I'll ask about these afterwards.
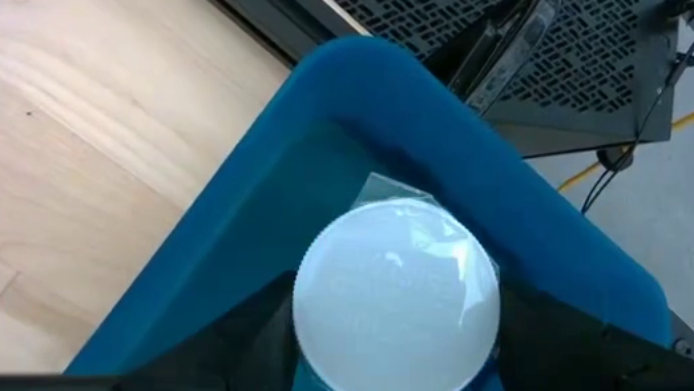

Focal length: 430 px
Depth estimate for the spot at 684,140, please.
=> 121.6cm
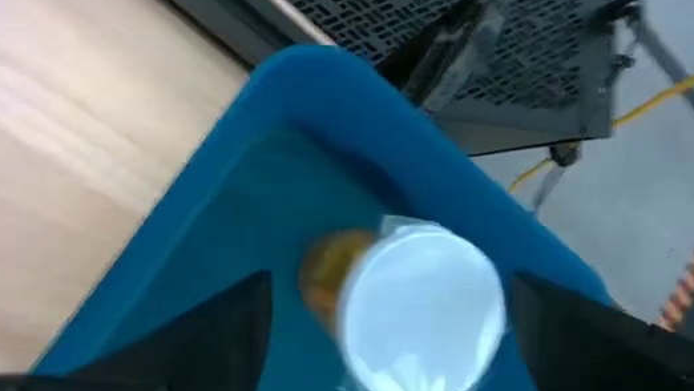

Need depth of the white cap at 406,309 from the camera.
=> 10.3cm
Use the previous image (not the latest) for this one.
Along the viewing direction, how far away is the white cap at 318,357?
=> 9.0cm
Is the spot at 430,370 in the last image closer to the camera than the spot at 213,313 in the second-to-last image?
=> Yes
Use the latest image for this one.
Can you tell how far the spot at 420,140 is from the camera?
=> 10.8cm
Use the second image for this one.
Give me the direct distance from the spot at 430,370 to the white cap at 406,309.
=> 1.7cm
